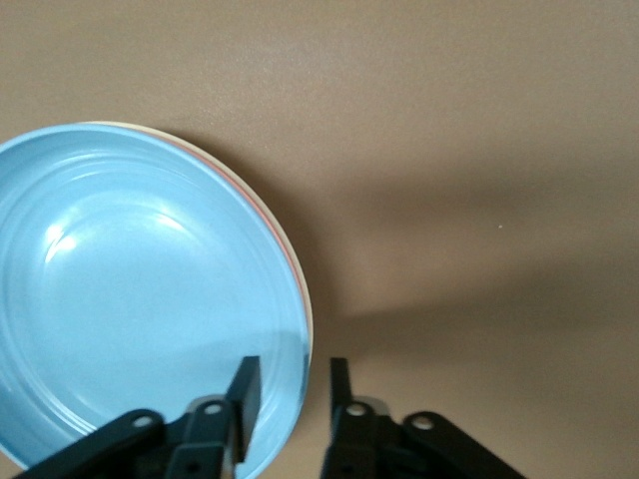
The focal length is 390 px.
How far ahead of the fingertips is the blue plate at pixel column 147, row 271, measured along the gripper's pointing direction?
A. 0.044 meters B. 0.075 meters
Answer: A
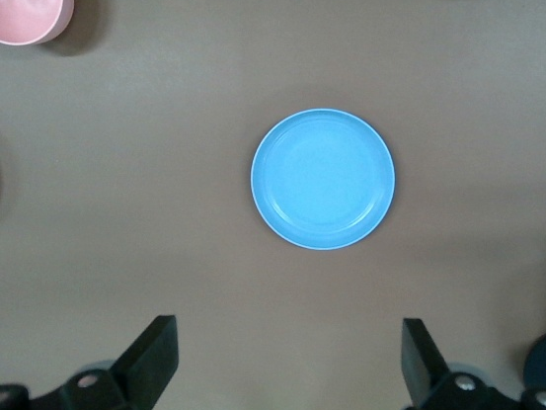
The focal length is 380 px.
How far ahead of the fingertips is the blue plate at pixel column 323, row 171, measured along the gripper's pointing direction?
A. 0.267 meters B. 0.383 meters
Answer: B
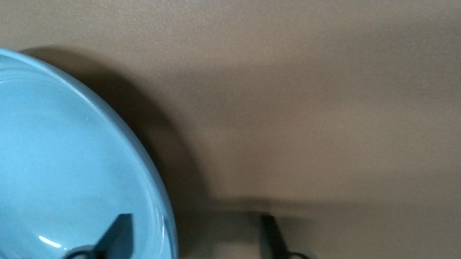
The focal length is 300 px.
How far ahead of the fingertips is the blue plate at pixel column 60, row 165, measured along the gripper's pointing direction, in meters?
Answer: 0.016 meters.
